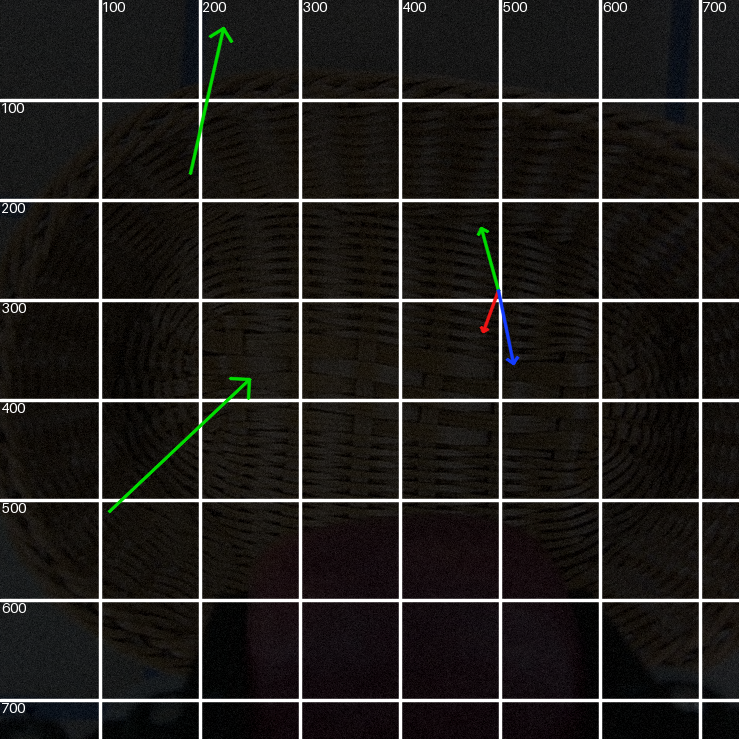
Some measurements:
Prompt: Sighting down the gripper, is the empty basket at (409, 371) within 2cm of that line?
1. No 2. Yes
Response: 1.

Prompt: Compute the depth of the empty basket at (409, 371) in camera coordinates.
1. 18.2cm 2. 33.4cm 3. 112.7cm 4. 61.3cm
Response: 2.

